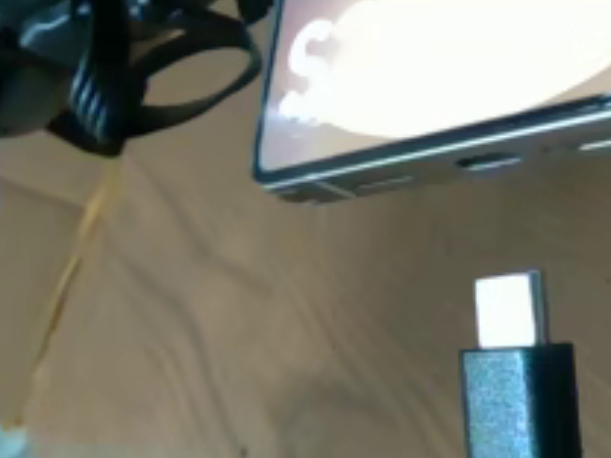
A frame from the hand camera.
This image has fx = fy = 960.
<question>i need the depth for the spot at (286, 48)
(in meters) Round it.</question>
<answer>0.13m.</answer>
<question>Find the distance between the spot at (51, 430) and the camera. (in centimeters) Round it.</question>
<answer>81cm.</answer>
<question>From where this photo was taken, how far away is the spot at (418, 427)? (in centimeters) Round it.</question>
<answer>34cm.</answer>
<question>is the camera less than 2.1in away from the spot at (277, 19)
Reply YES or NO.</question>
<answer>NO.</answer>
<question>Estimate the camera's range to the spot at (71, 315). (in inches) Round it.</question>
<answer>34in.</answer>
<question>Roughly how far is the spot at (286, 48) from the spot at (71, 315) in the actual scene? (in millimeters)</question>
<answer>777mm.</answer>
